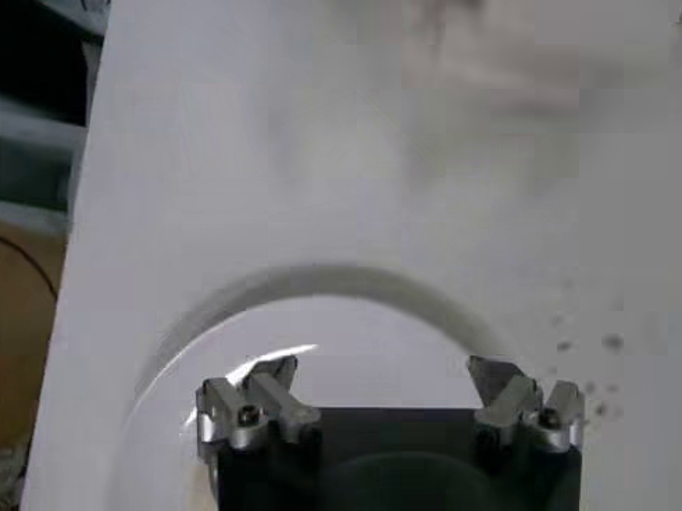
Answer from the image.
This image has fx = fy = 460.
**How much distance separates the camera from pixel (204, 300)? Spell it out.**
Three hundred sixty-seven millimetres.

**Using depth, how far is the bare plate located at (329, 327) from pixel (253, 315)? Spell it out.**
Fifty-eight millimetres.

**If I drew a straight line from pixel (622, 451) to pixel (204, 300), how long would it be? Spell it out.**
Three hundred sixty-five millimetres.

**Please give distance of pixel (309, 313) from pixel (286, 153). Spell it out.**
One hundred twenty-nine millimetres.

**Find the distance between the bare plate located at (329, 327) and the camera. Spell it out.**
Three hundred fifty-one millimetres.

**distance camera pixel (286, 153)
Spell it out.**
Three hundred sixty-nine millimetres.

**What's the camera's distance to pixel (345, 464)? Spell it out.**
One hundred thirty-nine millimetres.

